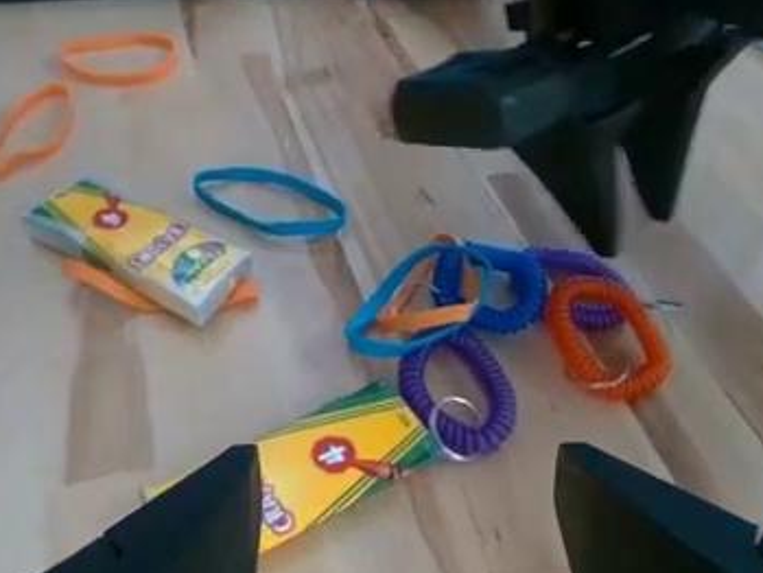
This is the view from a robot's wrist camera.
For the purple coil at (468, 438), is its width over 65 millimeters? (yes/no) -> No
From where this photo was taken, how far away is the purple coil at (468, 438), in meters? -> 0.259 meters
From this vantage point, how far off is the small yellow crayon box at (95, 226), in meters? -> 0.300 meters
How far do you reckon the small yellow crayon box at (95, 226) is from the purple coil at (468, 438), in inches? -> 7.1 inches
